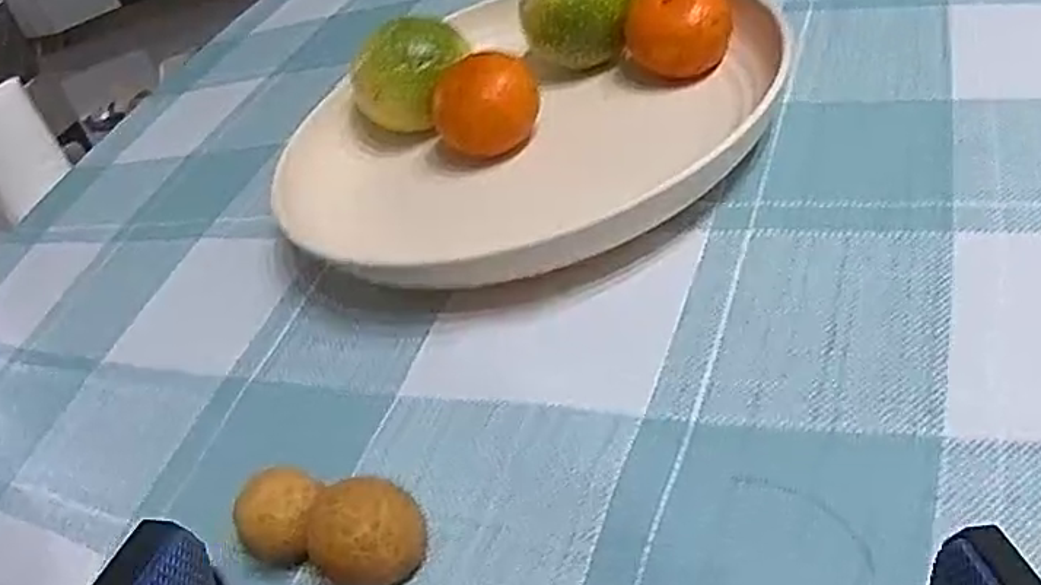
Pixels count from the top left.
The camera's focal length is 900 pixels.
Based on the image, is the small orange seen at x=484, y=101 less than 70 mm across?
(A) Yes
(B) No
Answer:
(A)
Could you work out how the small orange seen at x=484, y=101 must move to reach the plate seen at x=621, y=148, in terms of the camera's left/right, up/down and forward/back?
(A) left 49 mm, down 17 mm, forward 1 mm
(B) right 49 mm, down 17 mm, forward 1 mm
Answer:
(B)
